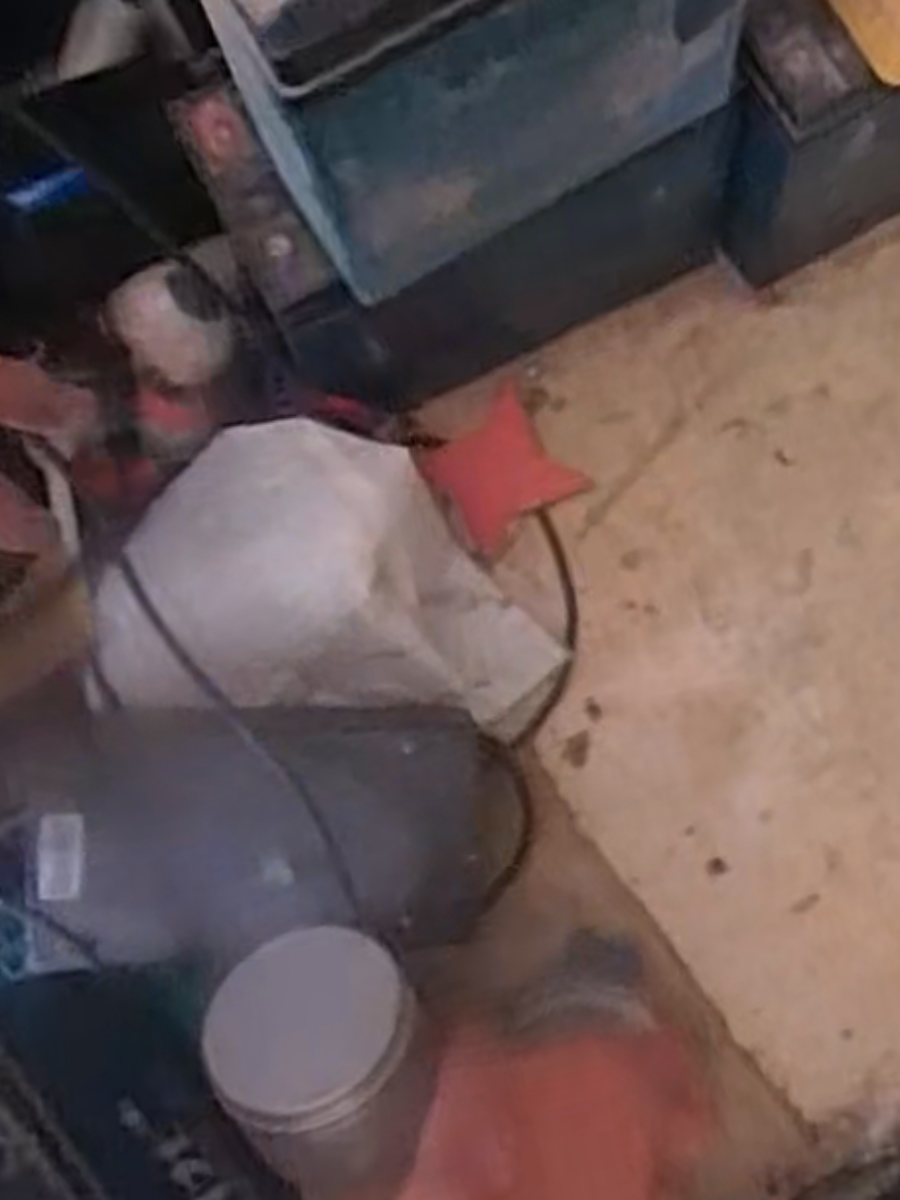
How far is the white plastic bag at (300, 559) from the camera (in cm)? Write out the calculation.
Endpoints: (93, 612), (567, 654)
True span ~ 22.6 cm
Apparent span = sqrt((567 - 93)**2 + (654 - 612)**2) = 476 px
Focal length ~ 1410 px
Distance from the camera = focal length * true span / apparent span = 1410 * 22.6 / 476 = 66.9 cm
